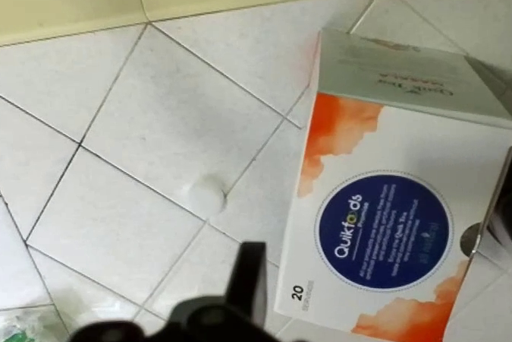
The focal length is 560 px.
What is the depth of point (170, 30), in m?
0.366
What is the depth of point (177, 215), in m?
0.437
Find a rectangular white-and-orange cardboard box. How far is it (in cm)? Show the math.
Location: (410, 141)
Endpoints: (299, 174), (490, 209)
Size in the image = sqrt((490 - 299)**2 + (209 - 174)**2) = 194 px
Actual size ~ 9.4 cm
Depth = focal length * actual size / size in the image = 560 * 9.4 / 194 = 27.1 cm
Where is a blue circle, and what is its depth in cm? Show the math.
Location: (383, 217)
Endpoints: (316, 231), (450, 231)
Size in the image = 450 - 316 = 134 px
Actual size ~ 6.6 cm
Depth = focal length * actual size / size in the image = 560 * 6.6 / 134 = 27.6 cm
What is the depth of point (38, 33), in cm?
36.6
